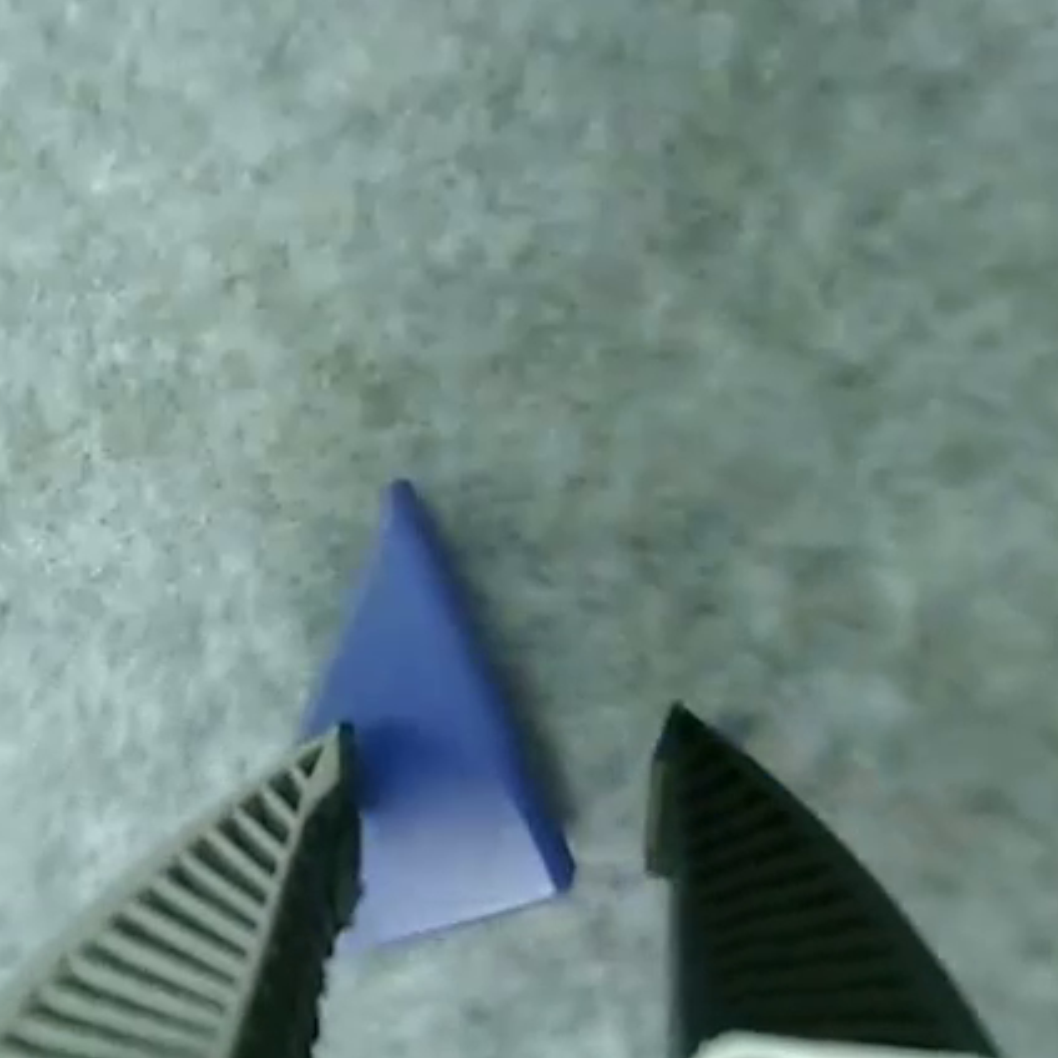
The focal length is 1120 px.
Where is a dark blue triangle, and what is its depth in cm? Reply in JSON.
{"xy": [425, 729], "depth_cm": 12.1}
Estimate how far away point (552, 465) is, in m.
0.122
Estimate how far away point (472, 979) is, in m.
0.134
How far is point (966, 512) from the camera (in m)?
0.117
